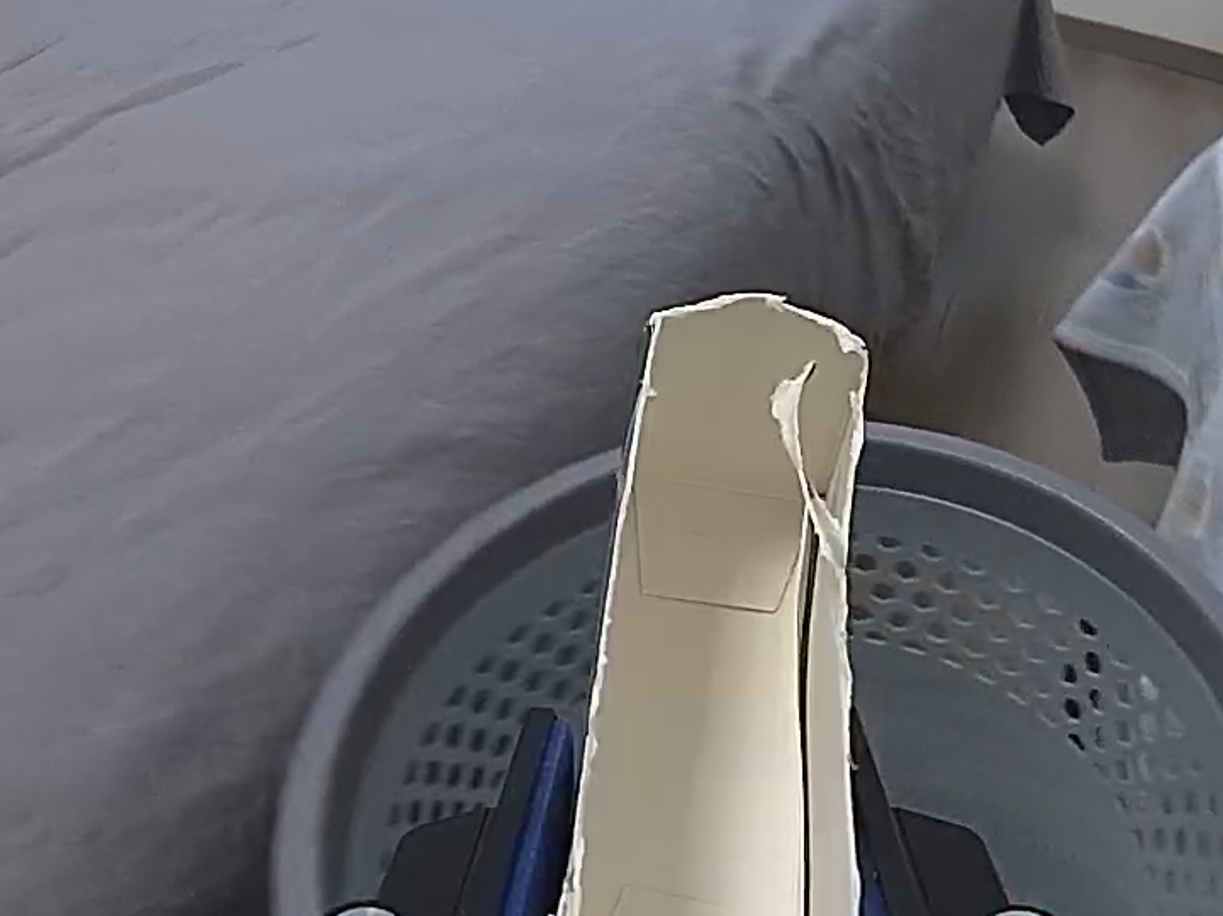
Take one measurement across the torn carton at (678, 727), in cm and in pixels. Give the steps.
Real size ≈ 2.5 cm
Edge pixels: (586, 726), (849, 731)
Size in the image = √((849 - 586)² + (731 - 726)²) = 263 px
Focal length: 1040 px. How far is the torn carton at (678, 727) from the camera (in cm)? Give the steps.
Depth = focal length × real size / size in the image = 1040 × 2.5 / 263 = 9.9 cm
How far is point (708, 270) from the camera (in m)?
0.464
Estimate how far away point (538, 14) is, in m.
0.609
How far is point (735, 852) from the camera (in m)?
0.089
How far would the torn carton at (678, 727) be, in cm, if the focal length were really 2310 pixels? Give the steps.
Depth = focal length × real size / size in the image = 2310 × 2.5 / 263 = 22.0 cm
